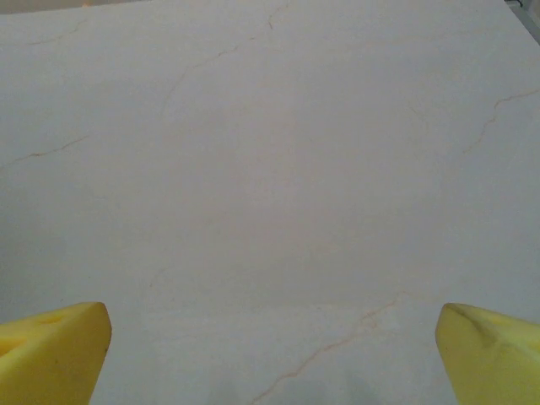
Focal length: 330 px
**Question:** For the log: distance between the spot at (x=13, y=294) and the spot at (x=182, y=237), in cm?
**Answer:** 11.1

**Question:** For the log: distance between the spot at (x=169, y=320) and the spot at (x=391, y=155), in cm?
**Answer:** 18.9

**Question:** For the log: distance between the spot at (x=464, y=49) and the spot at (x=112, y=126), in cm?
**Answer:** 32.3

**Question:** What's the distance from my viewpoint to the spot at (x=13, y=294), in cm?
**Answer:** 20.9

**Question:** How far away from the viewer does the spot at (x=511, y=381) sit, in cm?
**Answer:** 6.7

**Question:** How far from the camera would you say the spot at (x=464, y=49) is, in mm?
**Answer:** 301

